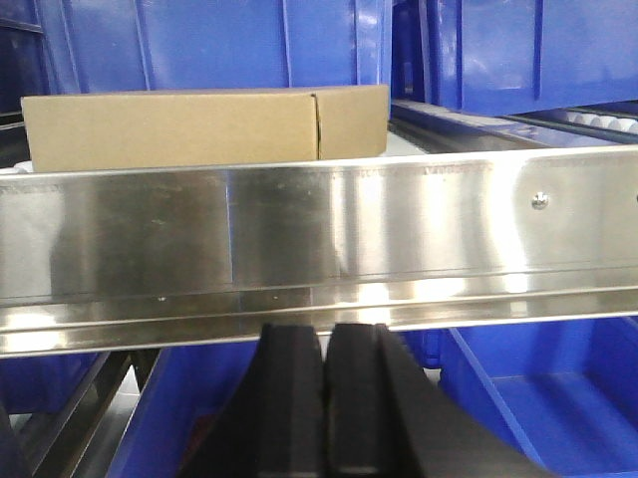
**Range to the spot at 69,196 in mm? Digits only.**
236

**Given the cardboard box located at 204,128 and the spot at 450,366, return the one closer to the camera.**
cardboard box located at 204,128

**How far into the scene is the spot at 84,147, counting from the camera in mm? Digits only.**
328

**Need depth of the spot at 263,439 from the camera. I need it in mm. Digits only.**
72

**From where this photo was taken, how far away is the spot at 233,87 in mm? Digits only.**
471

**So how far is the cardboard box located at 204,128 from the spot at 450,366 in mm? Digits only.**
698

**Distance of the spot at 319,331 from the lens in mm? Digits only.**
261

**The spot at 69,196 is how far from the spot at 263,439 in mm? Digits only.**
202

